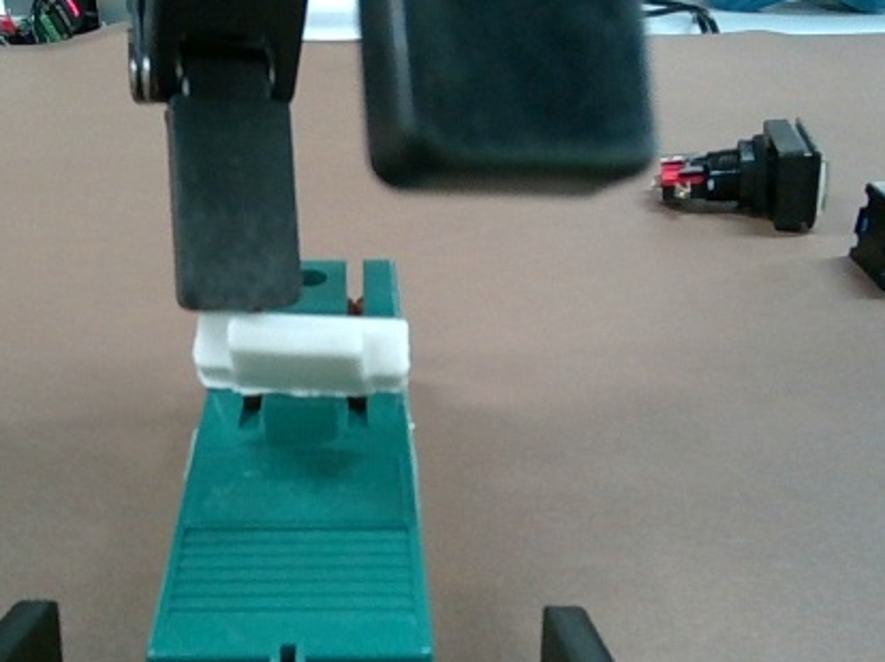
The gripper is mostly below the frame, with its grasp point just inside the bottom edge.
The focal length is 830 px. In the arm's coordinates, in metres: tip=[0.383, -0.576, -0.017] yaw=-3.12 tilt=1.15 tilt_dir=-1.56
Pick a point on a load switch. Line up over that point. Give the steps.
Load switch: pixel (293, 558)
Spot straight below the gripper: (301, 655)
Error right in the picture ≈ 0.001 m
Error up in the picture ≈ -0.012 m (measured in the arm's xy plane; from this camera angle, the point appears above the landing spot)
Picture right, in the arm's axes = (cos(yaw), sin(yaw)) = (cos(-3.12), sin(-3.12)) = (-1.000, -0.022)
Picture up, in the arm's axes = (-sin(yaw), cos(yaw)) = (0.022, -1.000)
Move = error right * picture right + error up * picture up = 0.001 * (-1.000, -0.022) + (-0.012) * (0.022, -1.000) = (-0.001, 0.012) m
New position = tip + move = (0.383, -0.576) + (-0.001, 0.012) = (0.382, -0.564) m
Distance to move = sqrt((-0.001)^2 + 0.012^2) = 0.012 m
Lined up before the move (within 0.02 m)? 0.012 < 0.02, so yes
